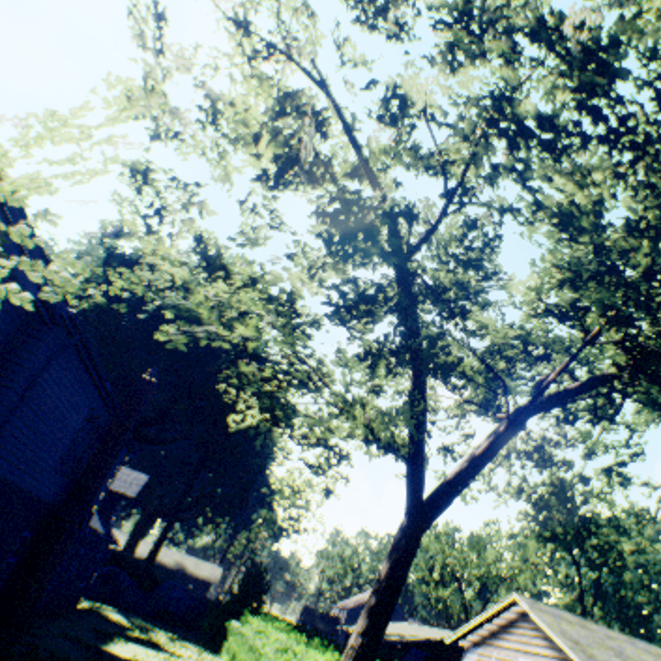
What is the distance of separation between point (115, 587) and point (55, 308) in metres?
37.2

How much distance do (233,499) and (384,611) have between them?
63906 millimetres

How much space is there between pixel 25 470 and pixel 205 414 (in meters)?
46.2

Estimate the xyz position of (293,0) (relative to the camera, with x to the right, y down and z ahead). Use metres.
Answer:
(-0.58, -5.86, 10.68)

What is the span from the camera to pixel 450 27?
7698 millimetres

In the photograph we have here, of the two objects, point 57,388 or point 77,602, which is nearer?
point 57,388

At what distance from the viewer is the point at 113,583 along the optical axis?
147ft

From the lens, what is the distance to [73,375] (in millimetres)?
17179

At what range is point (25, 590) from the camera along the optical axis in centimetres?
2067

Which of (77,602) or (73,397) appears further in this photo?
(77,602)

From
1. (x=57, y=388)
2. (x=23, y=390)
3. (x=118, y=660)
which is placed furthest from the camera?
(x=118, y=660)

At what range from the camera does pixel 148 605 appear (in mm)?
46610

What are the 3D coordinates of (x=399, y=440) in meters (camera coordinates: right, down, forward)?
(1.08, 1.60, 8.82)

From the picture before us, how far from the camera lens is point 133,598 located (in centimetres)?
4624

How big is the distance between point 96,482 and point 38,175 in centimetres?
2128

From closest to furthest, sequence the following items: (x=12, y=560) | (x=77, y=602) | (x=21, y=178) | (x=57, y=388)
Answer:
1. (x=21, y=178)
2. (x=57, y=388)
3. (x=12, y=560)
4. (x=77, y=602)

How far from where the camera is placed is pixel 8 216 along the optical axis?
44.1ft

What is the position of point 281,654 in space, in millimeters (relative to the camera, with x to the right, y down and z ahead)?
(-1201, 9152, 17766)

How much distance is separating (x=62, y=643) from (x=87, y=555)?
10.2 metres

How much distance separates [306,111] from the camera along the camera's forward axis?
1034 centimetres

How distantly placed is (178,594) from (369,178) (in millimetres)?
45394

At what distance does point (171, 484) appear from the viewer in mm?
74568

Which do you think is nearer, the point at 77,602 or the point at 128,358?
the point at 77,602
